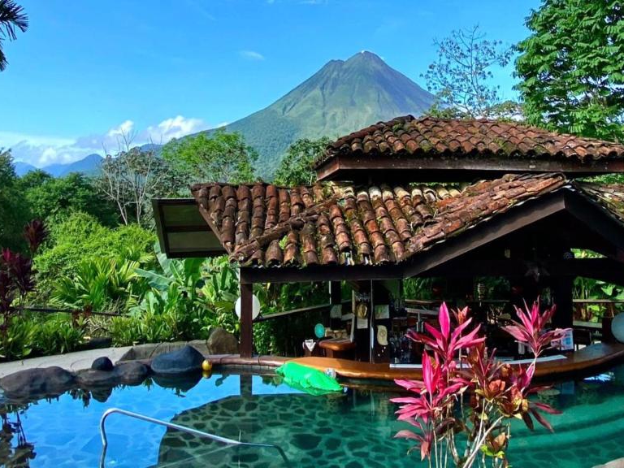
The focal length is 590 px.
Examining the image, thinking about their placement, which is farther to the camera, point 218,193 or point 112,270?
point 112,270

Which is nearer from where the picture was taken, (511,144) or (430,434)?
(430,434)

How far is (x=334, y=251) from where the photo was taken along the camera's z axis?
25.6ft

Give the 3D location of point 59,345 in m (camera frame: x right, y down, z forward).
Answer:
(-4.30, 1.90, 10.22)

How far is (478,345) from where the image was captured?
10.7ft

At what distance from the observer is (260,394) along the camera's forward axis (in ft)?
25.7

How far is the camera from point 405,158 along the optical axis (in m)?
9.51

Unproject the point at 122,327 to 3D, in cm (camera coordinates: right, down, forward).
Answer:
(-350, 172, 1104)

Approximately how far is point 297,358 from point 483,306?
377 cm

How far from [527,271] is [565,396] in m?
1.76

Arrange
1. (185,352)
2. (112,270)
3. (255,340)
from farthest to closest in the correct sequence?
(112,270) → (255,340) → (185,352)

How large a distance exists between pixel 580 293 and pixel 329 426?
10.1 metres

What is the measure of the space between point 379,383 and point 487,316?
3.39 meters

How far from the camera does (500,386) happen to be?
3105mm

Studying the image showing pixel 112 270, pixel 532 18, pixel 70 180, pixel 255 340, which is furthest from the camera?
pixel 70 180

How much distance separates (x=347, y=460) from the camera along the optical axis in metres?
5.69

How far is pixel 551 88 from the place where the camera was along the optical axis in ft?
67.8

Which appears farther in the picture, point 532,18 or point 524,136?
point 532,18

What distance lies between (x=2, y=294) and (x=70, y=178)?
102 feet

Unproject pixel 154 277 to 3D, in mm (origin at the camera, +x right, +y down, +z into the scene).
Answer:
(-3573, 989, 13586)

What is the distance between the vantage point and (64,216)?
101 feet

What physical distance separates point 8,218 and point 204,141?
14236 mm

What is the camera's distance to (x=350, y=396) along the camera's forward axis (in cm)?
768
